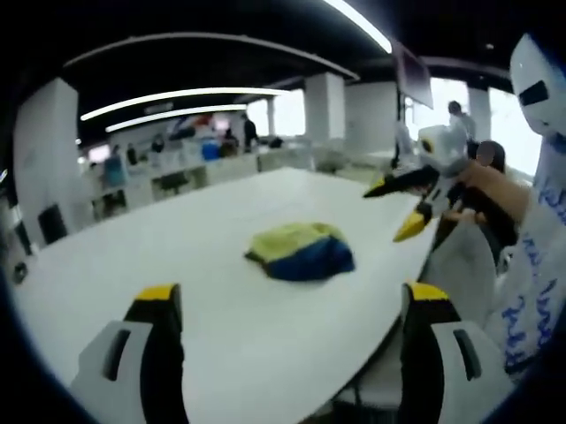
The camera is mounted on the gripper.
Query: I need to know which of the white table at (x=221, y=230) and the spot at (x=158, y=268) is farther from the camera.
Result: white table at (x=221, y=230)
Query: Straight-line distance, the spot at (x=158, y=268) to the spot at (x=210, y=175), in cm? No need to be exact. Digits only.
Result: 215
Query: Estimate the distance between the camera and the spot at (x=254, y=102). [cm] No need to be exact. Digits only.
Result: 707
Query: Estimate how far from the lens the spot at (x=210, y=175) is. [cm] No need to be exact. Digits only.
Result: 236
